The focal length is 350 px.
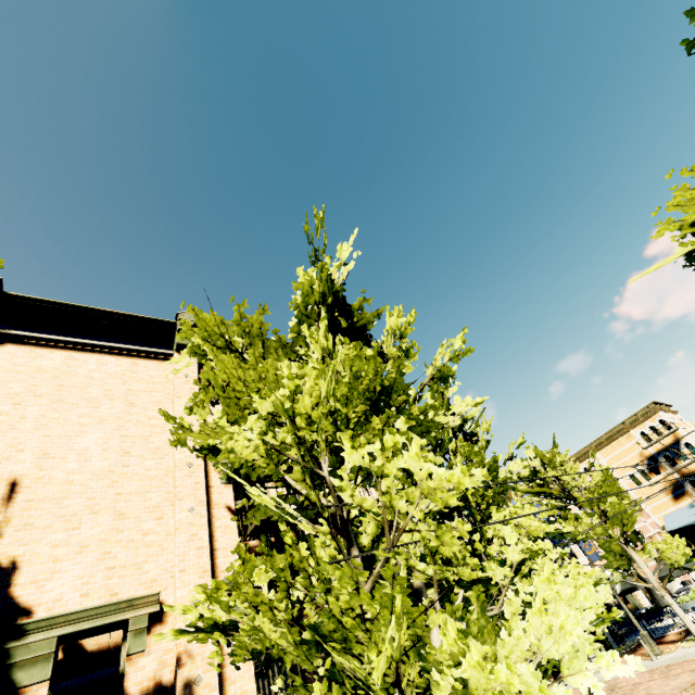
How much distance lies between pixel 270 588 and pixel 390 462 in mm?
3500

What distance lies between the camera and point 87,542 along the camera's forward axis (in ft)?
22.5

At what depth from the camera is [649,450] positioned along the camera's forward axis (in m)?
32.8

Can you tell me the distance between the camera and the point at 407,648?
3281 mm

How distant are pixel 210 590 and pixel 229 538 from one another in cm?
374

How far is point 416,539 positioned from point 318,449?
5.26ft

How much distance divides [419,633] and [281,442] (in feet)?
7.90

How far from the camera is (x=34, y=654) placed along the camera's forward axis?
5.46 metres

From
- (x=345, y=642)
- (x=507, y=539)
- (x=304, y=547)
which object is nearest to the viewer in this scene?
(x=345, y=642)

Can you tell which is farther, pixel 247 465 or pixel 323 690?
pixel 247 465

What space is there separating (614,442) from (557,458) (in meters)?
23.2

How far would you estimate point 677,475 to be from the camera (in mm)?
31094

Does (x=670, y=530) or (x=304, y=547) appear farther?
(x=670, y=530)

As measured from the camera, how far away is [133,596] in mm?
6426

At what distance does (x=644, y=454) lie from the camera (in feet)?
109

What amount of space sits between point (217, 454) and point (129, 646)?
3.76 metres

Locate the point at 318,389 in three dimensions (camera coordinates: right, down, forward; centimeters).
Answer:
(-40, 58, 484)

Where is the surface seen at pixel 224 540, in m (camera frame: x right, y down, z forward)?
(-2.88, 4.50, 8.11)

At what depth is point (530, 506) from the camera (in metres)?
19.3

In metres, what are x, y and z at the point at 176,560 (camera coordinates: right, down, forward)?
(-3.52, 4.39, 7.15)

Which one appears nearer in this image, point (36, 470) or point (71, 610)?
point (71, 610)

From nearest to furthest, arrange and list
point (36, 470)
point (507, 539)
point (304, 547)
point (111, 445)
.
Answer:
point (304, 547) < point (507, 539) < point (36, 470) < point (111, 445)

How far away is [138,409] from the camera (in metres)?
9.37
